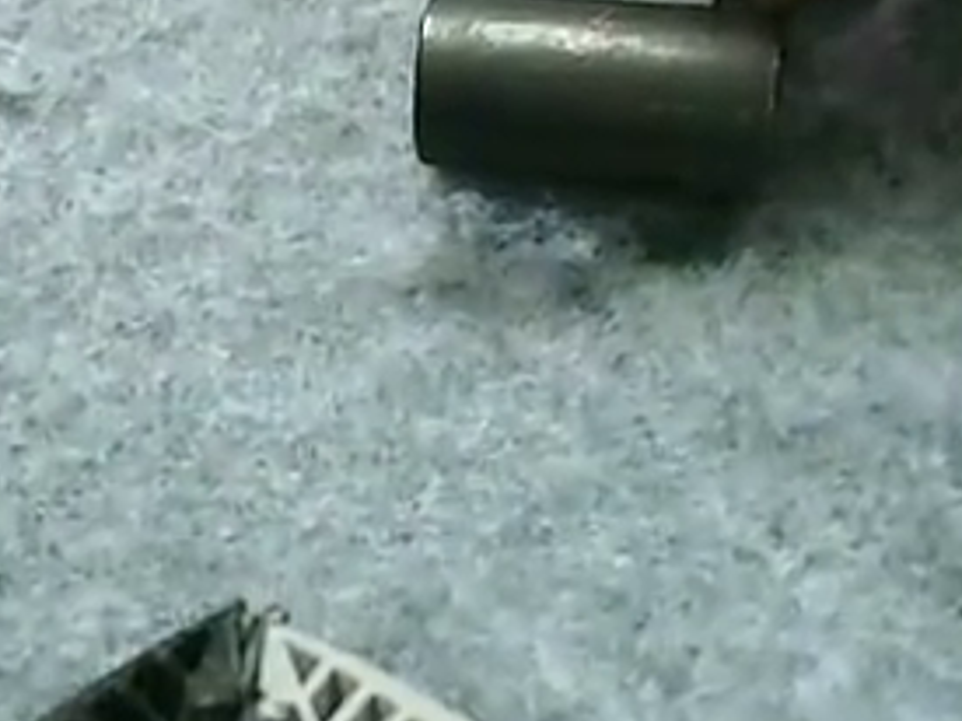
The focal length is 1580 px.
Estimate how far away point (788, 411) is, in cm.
15.3
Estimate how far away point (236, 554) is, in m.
0.160
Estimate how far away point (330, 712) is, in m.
0.120
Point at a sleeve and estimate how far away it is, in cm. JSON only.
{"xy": [592, 89], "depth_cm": 14.9}
